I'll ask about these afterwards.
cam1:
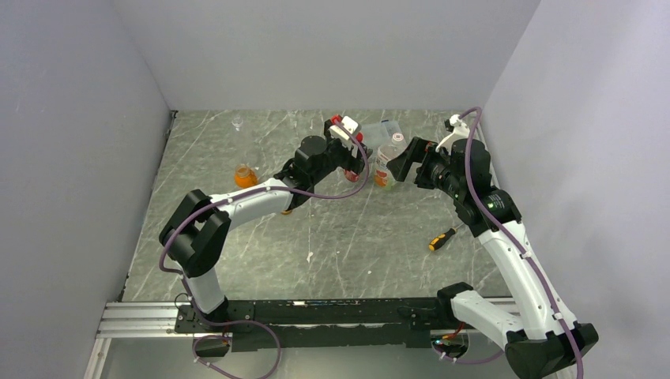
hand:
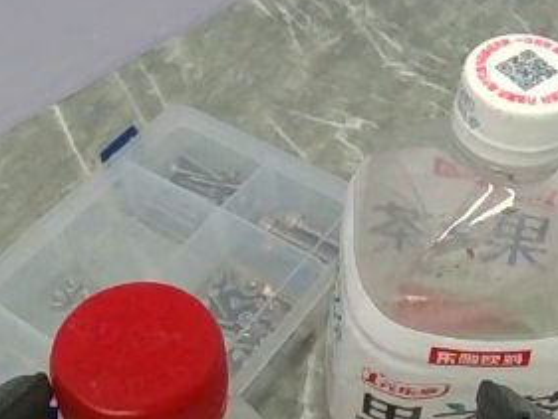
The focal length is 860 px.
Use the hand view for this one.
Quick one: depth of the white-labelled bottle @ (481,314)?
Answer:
I'd estimate 21.9cm.
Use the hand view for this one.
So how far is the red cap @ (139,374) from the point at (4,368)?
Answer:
Somewhere around 25.4cm.
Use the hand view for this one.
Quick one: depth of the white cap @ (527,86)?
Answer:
Around 19.9cm.
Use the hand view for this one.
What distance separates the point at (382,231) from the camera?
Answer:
It's about 23.3cm away.
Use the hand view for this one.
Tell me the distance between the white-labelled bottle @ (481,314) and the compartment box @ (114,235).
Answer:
I get 24.5cm.
